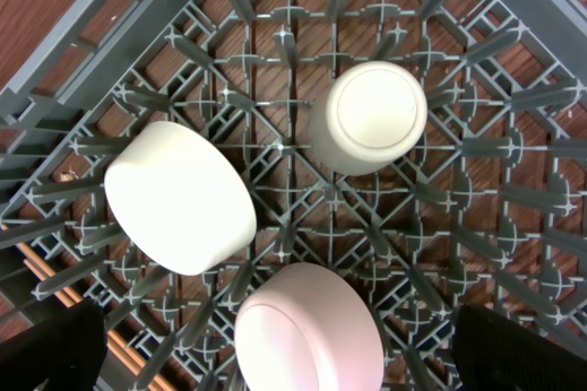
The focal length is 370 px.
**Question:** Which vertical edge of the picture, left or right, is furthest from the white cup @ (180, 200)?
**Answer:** right

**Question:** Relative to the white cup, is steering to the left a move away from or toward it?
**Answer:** toward

